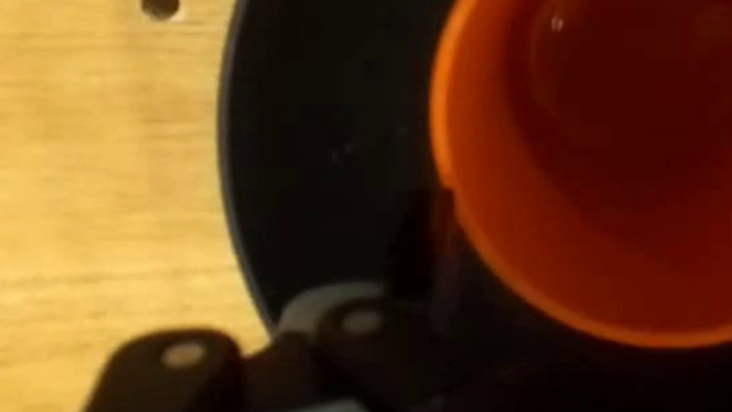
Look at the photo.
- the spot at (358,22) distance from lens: 20.5 cm
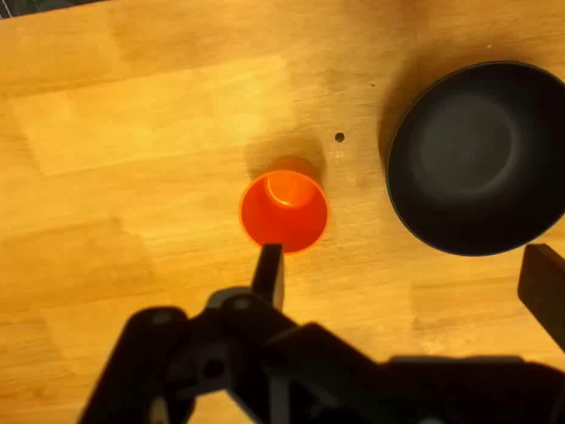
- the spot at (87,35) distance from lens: 41.7 cm
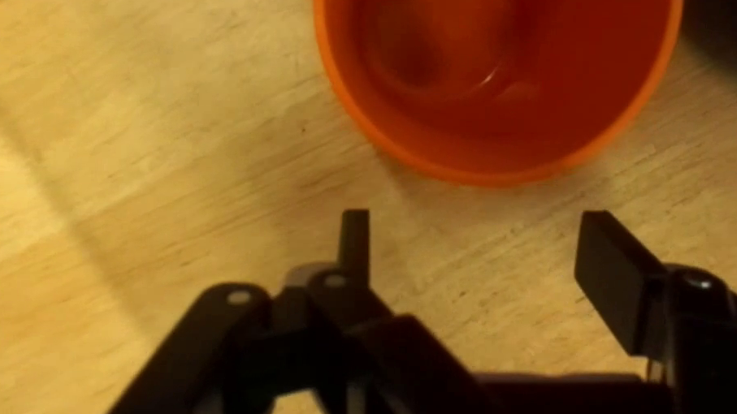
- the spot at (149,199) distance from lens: 21.3 cm
